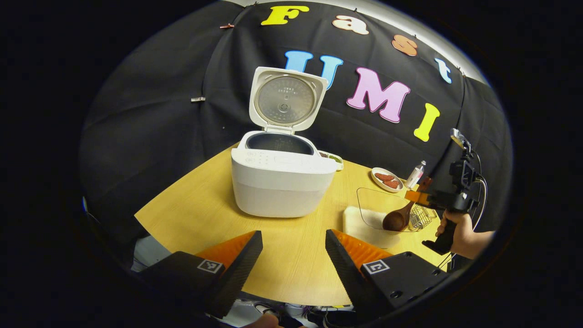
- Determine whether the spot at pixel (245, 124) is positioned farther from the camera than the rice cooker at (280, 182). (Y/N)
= Y.
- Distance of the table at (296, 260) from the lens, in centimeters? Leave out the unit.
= 25.8
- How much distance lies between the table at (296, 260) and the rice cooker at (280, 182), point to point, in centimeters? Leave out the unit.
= 20.1
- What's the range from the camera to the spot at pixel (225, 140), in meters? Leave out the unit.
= 0.901
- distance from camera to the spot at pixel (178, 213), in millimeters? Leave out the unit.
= 273
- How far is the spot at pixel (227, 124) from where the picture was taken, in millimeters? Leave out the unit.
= 840
